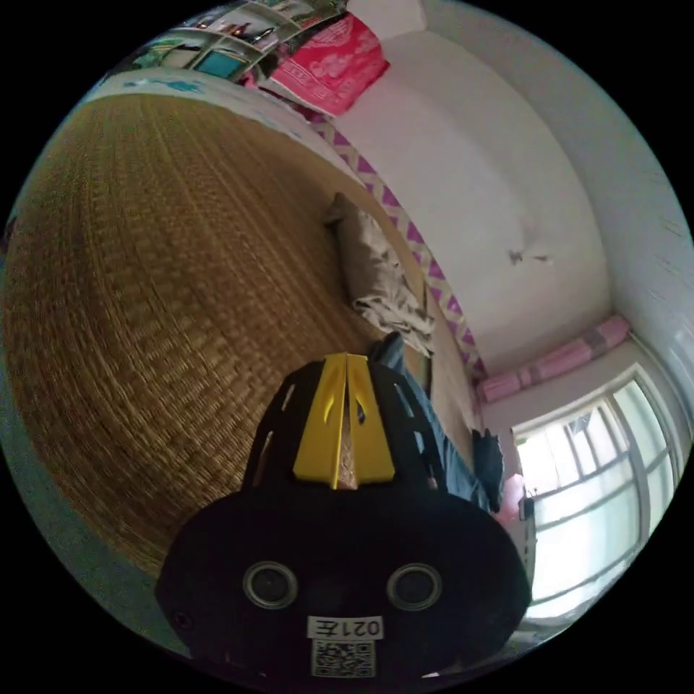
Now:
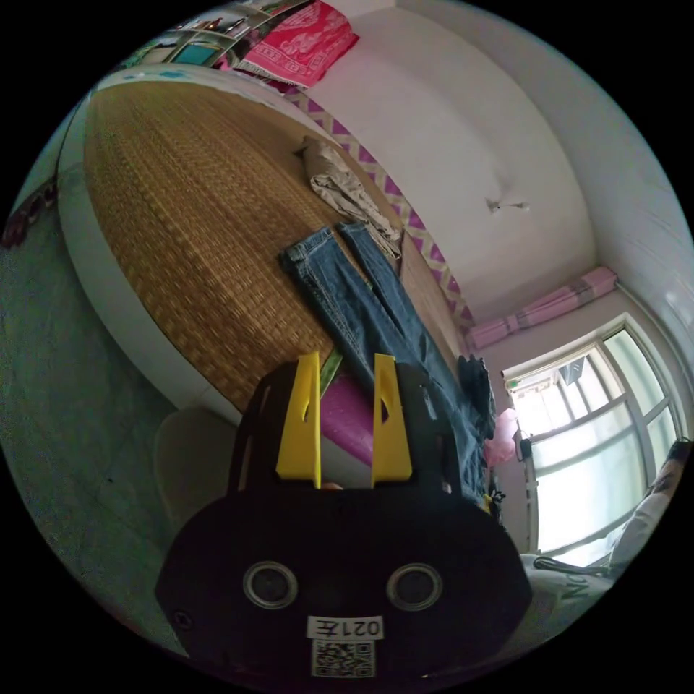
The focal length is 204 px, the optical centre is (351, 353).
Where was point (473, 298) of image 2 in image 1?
[487, 351]
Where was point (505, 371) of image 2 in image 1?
[515, 427]
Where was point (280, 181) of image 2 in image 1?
[306, 314]
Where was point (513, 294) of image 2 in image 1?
[527, 347]
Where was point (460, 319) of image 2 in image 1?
[472, 370]
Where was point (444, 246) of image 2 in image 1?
[463, 298]
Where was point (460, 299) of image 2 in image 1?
[474, 351]
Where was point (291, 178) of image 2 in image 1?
[321, 292]
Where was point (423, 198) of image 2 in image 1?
[445, 247]
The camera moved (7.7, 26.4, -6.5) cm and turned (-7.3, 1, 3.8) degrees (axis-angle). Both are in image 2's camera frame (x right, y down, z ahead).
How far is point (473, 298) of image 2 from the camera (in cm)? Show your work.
Same point in image 1: (487, 351)
Lens distortion: too large to triangulate
Depth ≈ 214.0 cm
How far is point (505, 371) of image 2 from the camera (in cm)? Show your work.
Same point in image 1: (515, 427)
Lens distortion: too large to triangulate
Depth ≈ 178.6 cm
